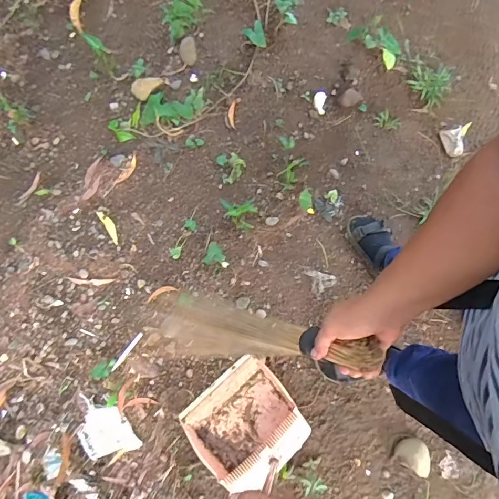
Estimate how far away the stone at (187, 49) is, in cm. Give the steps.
Opposite edges: (186, 36), (189, 66)
Physical size ≈ 10.0 cm
Size in pixels = sqrt((189 - 186)^2 + (66 - 36)^2) = 30 px
Focal length ≈ 390 px
Depth = focal length * physical size / size in pixels = 390 * 10.0 / 30 = 130.0 cm
